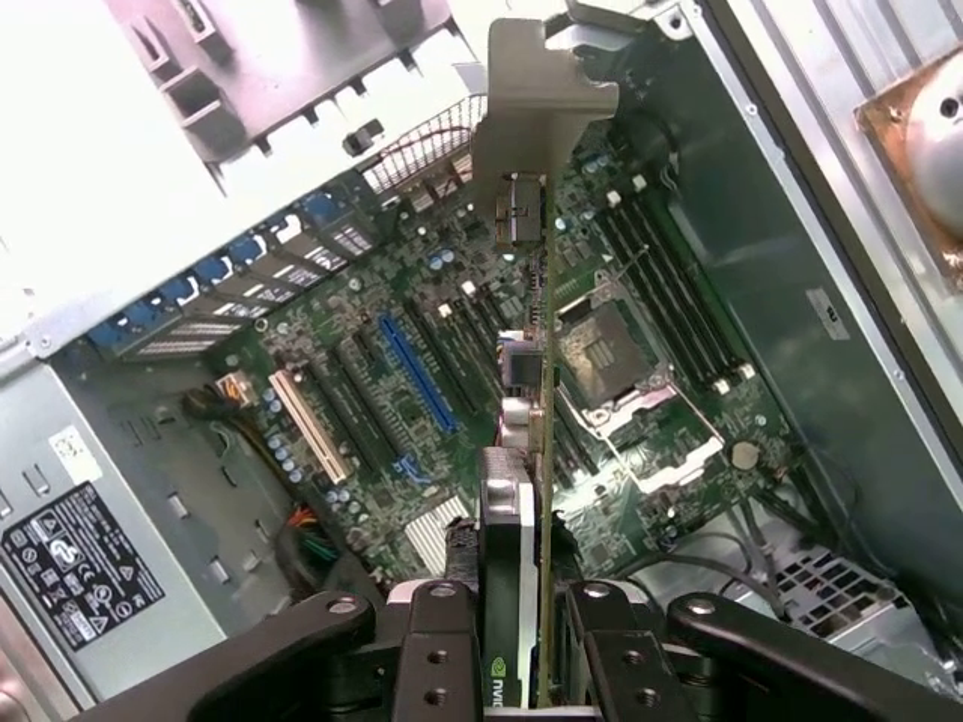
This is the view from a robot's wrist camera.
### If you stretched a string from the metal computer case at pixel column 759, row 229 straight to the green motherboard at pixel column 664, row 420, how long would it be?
About 0.152 m

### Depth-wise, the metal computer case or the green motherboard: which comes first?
The metal computer case

